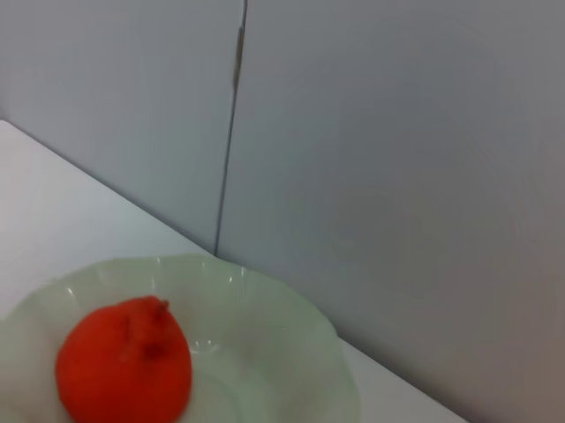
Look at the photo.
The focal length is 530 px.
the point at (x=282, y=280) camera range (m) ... 0.48
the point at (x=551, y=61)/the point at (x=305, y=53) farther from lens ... point at (x=305, y=53)
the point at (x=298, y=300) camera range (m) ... 0.39
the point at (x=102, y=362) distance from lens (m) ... 0.31
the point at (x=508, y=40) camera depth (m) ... 0.31
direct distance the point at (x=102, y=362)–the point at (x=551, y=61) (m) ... 0.31
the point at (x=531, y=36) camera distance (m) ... 0.30
